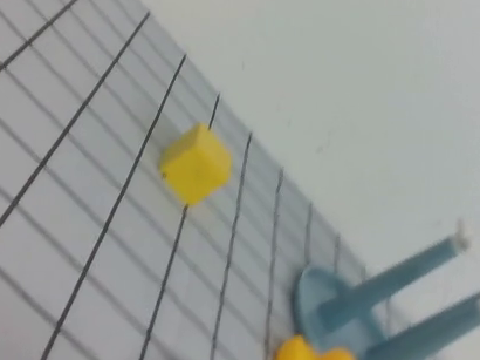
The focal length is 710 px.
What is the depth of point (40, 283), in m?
0.325
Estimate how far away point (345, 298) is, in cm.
59.3
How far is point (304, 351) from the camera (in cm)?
47.8
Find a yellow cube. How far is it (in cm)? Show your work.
Pixel: (196, 163)
Endpoints: (169, 186), (222, 144)
Apparent size = √((222 - 169)² + (186 - 144)²) = 68 px
True size ≈ 4.7 cm
Depth = focal length × true size / apparent size = 710 × 4.7 / 68 = 49.1 cm
